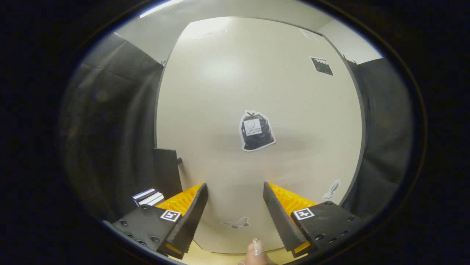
viewer distance to the dark bag-shaped sticker at (257, 134) (mm): 160
width (the dark bag-shaped sticker at (257, 134)) (mm): 43
